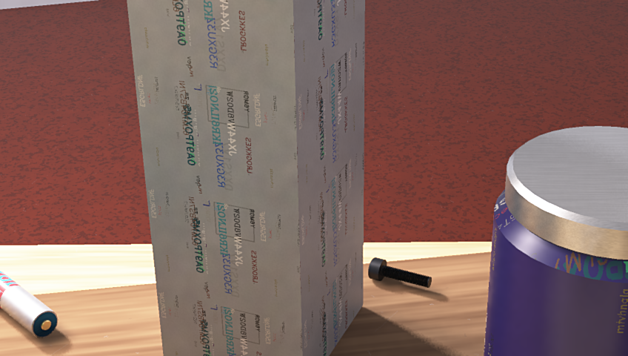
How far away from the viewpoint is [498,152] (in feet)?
8.558

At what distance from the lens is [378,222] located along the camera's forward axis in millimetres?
2316

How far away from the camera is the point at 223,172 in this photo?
1.411 feet

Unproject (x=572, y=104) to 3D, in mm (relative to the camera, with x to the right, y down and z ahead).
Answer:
(695, -196, 2852)

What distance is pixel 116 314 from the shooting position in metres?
0.524

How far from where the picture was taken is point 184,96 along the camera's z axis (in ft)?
1.381

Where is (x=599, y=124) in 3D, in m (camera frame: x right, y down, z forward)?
(0.738, -0.139, 2.742)

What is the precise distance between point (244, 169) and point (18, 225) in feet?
6.581

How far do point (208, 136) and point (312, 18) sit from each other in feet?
0.212

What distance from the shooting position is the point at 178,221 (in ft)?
1.481

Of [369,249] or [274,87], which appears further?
[369,249]

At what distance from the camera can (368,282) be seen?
0.545m

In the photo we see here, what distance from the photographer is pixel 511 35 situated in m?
3.324

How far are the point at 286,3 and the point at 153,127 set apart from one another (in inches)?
3.40

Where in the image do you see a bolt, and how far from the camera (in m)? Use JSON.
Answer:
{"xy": [383, 271], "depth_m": 0.541}

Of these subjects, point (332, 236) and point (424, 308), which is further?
point (424, 308)

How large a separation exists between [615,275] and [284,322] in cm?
15.3

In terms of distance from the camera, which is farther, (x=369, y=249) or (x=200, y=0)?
(x=369, y=249)
